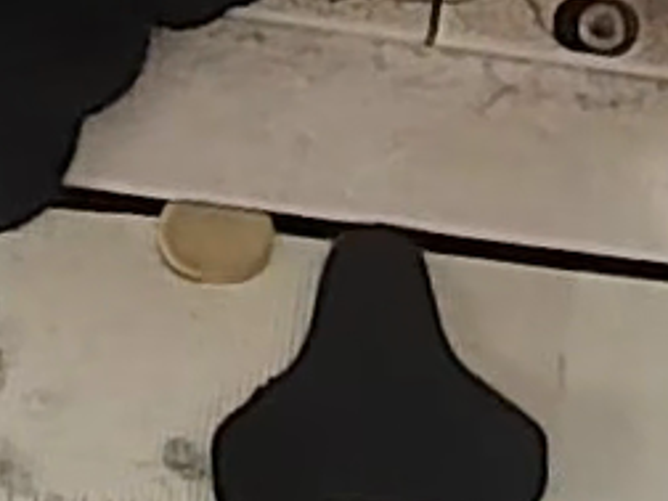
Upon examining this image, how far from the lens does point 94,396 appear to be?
342mm

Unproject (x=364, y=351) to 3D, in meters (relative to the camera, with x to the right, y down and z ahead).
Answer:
(0.007, 0.022, 0.348)

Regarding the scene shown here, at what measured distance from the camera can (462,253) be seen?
353 mm

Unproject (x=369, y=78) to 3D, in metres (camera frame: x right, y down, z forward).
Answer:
(0.008, -0.037, 0.351)

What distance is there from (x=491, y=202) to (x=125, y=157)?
0.08 metres

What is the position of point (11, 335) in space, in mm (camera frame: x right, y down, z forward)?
(-68, 18, 341)

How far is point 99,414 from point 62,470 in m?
0.01

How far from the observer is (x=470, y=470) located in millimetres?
346

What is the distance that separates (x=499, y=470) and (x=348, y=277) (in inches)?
2.09

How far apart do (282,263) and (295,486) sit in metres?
0.05

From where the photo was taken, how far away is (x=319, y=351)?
346 millimetres

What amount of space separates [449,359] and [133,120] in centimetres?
8.5

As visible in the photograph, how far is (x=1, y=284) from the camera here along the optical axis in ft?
1.12

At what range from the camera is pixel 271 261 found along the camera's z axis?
34.9 cm

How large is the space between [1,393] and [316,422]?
6.7 cm

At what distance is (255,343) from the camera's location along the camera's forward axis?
0.35 m

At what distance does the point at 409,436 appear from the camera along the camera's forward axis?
1.133 feet

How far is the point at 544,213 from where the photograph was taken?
353 millimetres
